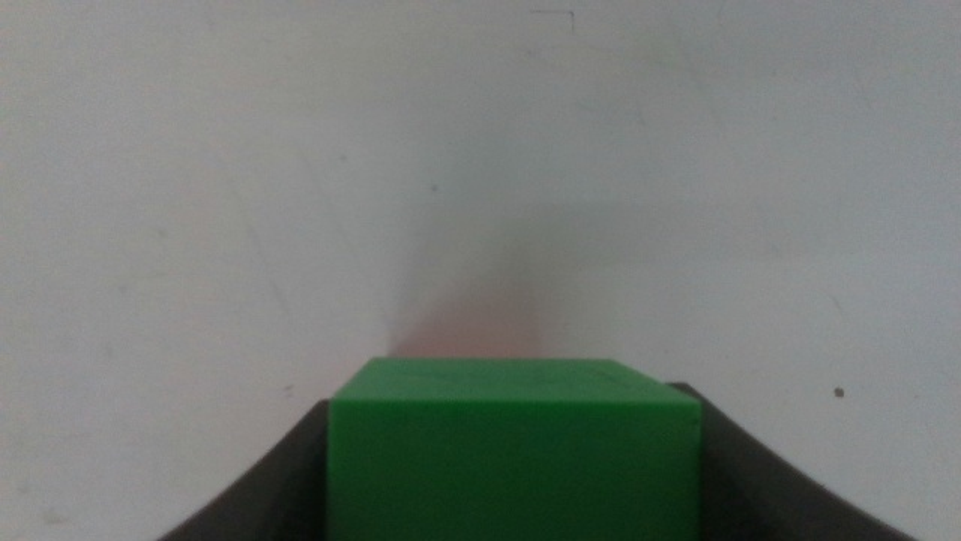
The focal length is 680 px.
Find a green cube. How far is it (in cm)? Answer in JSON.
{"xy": [488, 450], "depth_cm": 10.8}
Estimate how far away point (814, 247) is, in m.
0.230
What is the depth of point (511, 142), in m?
0.221
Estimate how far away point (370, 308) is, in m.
0.208
